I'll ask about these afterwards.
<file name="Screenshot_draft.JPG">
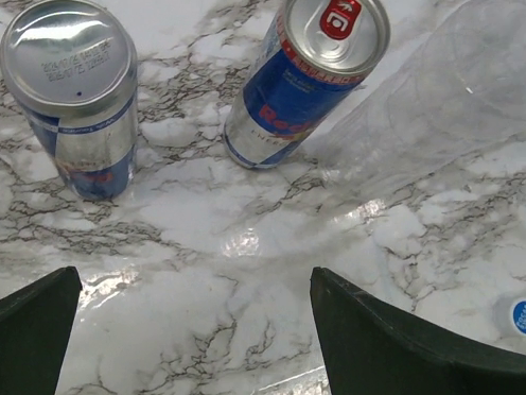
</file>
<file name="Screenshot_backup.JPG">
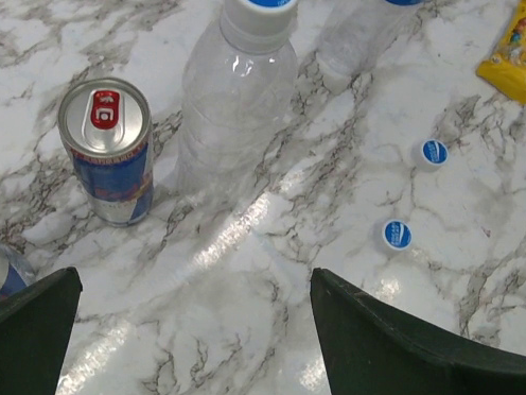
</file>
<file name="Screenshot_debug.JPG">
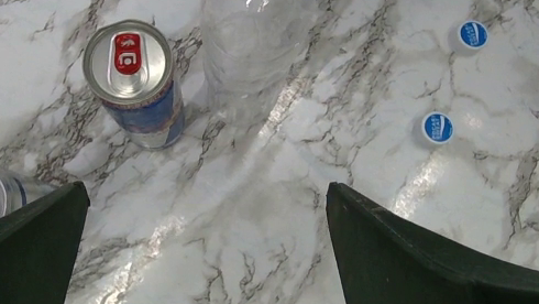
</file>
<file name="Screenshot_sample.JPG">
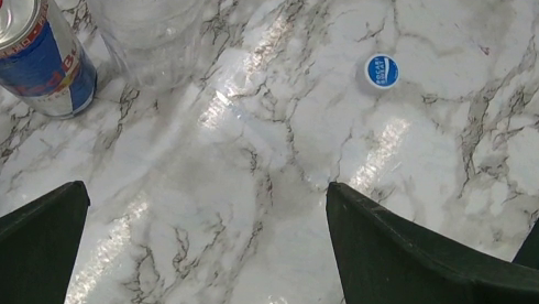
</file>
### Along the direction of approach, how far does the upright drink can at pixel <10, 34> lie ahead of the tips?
approximately 76 mm

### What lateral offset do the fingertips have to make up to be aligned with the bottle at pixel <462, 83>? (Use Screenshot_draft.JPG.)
right: 109 mm

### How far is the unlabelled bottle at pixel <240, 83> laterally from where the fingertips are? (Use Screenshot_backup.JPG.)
right: 20 mm

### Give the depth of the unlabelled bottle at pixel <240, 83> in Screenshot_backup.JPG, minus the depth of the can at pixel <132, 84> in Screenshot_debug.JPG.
-44 mm

